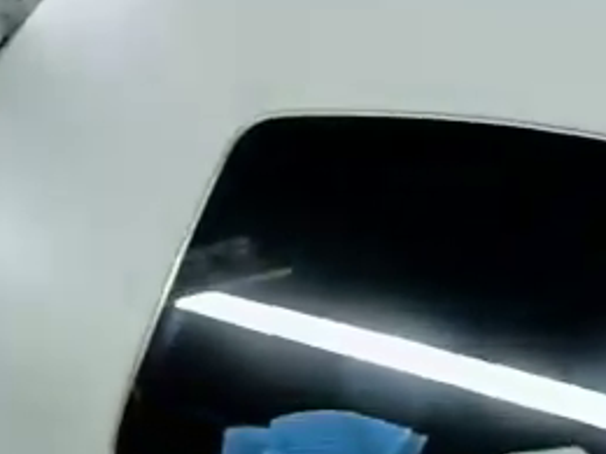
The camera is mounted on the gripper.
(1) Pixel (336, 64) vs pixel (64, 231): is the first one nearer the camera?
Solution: yes
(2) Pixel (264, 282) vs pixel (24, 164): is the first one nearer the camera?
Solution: yes
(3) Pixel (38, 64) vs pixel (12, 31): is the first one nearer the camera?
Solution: yes
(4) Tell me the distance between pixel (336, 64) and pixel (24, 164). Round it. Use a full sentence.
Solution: Between pixel (336, 64) and pixel (24, 164), the distance is 25 cm.
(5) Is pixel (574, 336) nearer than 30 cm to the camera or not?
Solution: yes
